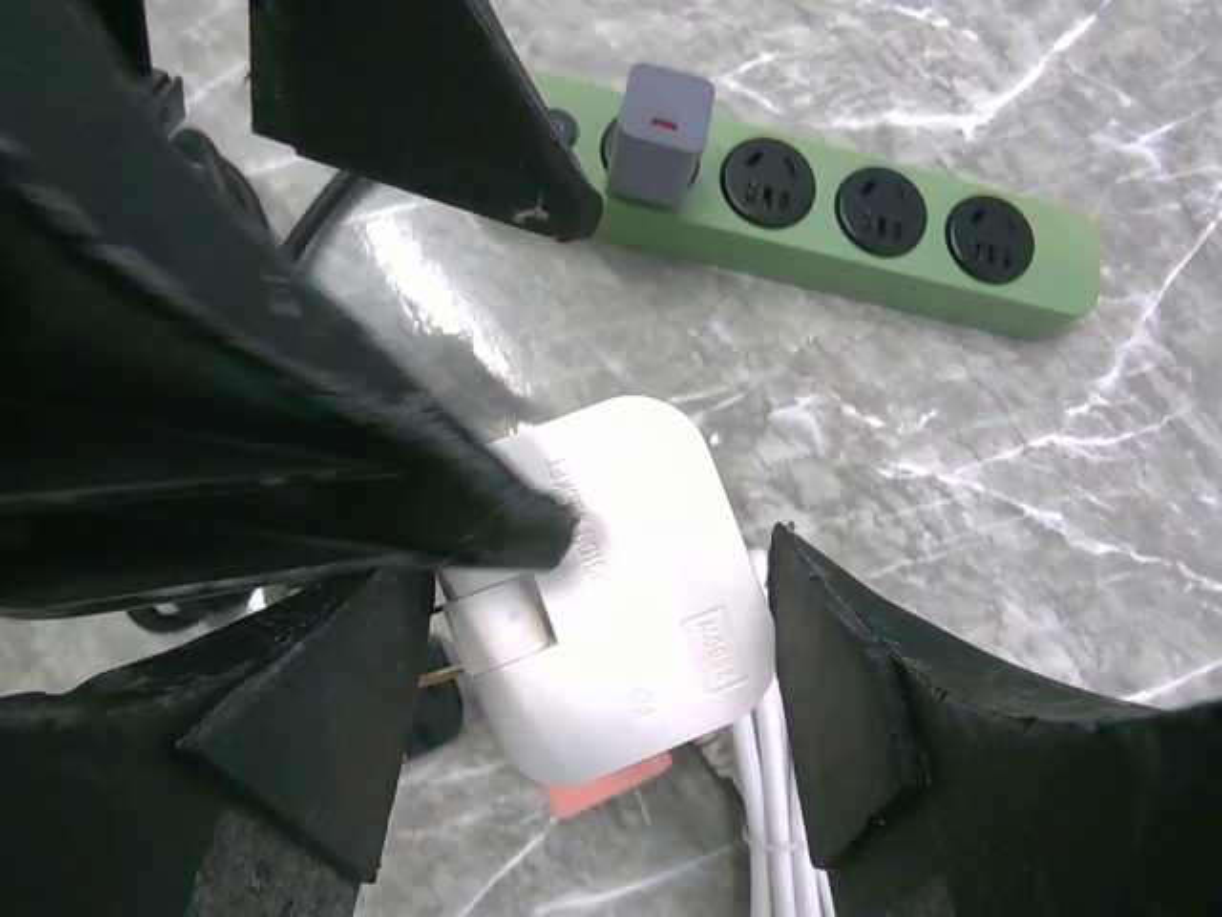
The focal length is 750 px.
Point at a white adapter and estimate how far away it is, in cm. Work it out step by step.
Pixel: (631, 650)
Opposite edges: (537, 428), (659, 752)
Span in pixels = √((659 − 537)² + (752 − 428)²) = 346 px
Actual span ≈ 6.3 cm
Depth = focal length × actual span ÷ span in pixels = 750 × 6.3 ÷ 346 = 13.7 cm
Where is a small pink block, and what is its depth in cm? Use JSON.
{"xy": [569, 801], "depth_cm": 22.8}
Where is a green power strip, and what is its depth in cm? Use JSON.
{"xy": [923, 281], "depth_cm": 28.2}
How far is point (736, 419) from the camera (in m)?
0.289
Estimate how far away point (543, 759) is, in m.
0.133
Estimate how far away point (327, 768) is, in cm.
9.5
